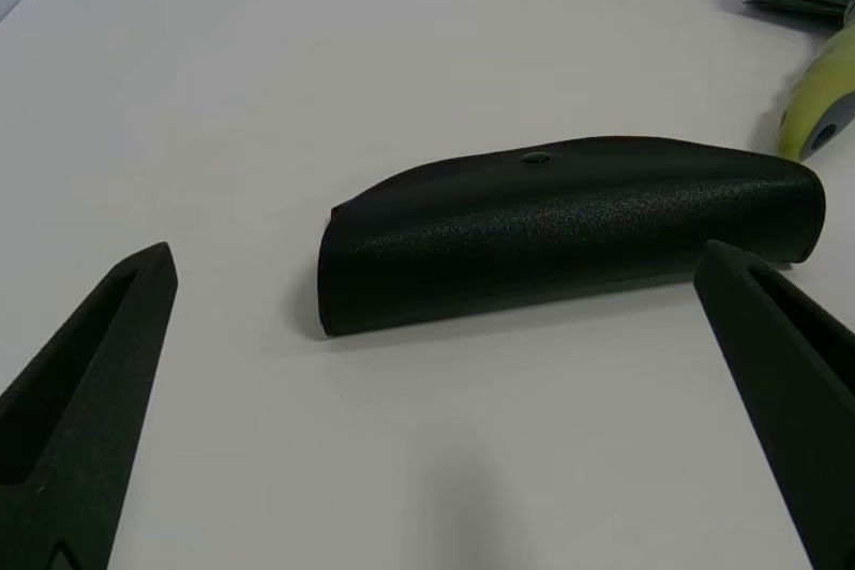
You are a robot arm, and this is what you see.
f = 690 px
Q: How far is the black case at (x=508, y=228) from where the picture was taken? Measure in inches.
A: 9.0 inches
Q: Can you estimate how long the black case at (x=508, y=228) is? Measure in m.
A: 0.168 meters
